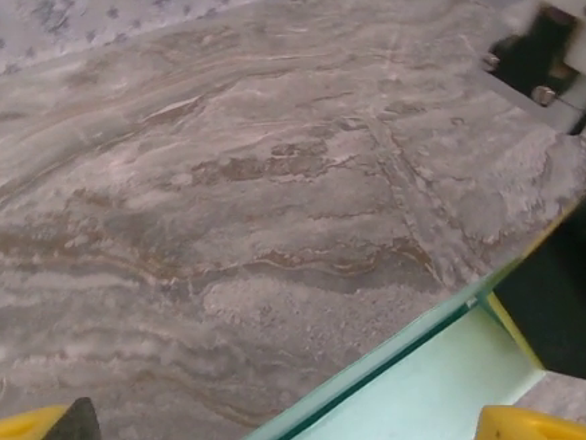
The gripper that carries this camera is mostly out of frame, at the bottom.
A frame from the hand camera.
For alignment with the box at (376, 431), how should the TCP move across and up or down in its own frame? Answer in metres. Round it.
Right 0.03 m / down 0.07 m
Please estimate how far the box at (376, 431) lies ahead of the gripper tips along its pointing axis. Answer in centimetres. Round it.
~7 cm
